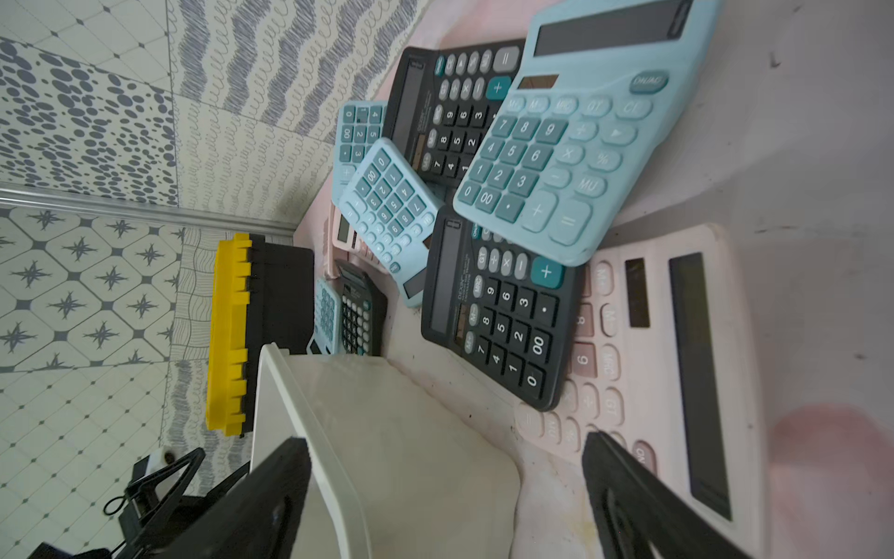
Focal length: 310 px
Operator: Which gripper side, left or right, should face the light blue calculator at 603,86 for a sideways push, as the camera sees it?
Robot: right
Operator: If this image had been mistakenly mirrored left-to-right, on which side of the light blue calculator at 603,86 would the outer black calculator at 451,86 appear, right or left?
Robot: right
